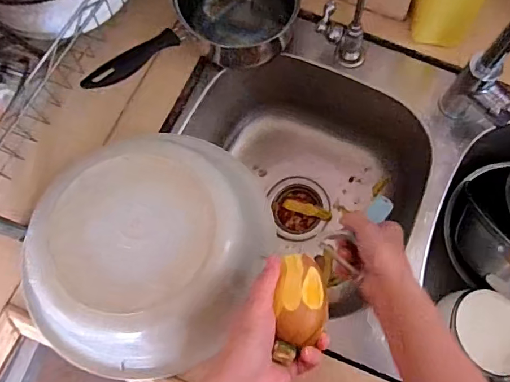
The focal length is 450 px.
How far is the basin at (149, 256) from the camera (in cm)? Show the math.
Edges: (23, 246), (277, 246)
Physical size ~ 27.4 cm
Size in pixels = 277 - 23 = 254 px
Depth = focal length * physical size / size in pixels = 450 * 27.4 / 254 = 48.5 cm
